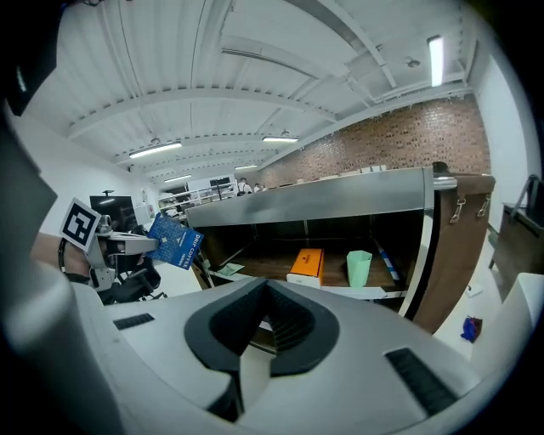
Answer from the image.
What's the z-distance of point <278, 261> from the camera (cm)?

roughly 54.8 cm

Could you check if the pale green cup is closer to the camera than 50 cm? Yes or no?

yes

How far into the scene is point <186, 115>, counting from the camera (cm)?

roughly 178.3 cm

